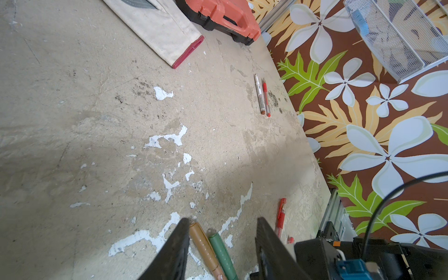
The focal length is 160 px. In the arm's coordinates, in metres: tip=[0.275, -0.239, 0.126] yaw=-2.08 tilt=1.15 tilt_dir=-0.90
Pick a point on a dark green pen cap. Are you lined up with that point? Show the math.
Dark green pen cap: at (221, 253)
Going straight down, the gripper lands at: (154, 232)
Offset right in the image ~ 0.087 m
Offset up in the image ~ -0.021 m
Image right, in the arm's axes = (cos(yaw), sin(yaw)) = (cos(-2.08), sin(-2.08)) = (-0.487, -0.873)
Image up, in the arm's axes = (-sin(yaw), cos(yaw)) = (0.873, -0.487)
Move = offset right * image right + offset up * image up = 0.087 * (-0.487, -0.873) + (-0.021) * (0.873, -0.487) = (-0.061, -0.066) m
New position = tip + move = (0.275, -0.239) + (-0.061, -0.066) = (0.214, -0.305) m
Distance to move = sqrt((-0.061)**2 + (-0.066)**2) = 0.090 m
Lined up (within 0.02 m)? 0.090 >= 0.02, so no
